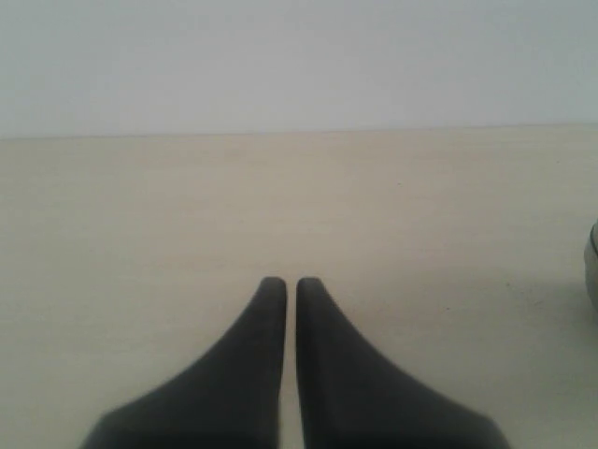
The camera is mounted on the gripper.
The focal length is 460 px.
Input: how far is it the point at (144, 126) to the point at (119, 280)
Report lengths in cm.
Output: 31.0 cm
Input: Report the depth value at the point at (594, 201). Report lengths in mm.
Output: 485 mm
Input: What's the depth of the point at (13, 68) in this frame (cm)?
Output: 60.4 cm
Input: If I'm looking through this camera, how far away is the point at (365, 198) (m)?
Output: 0.509 m
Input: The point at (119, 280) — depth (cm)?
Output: 41.1 cm
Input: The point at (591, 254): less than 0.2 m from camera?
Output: No
